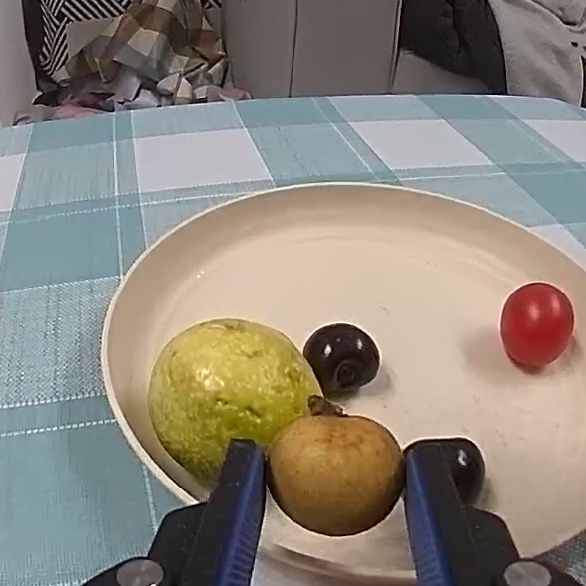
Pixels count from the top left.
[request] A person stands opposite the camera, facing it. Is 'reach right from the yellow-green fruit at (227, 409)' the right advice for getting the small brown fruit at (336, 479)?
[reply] No.
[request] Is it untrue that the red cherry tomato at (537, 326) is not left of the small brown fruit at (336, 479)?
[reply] No.
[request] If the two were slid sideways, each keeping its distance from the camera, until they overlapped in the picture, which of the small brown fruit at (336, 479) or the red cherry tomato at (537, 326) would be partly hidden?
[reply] The red cherry tomato.
